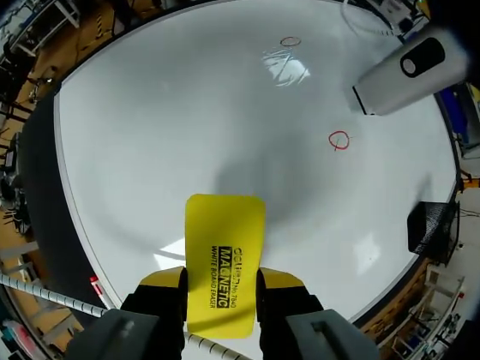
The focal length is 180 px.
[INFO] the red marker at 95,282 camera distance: 18.0 centimeters
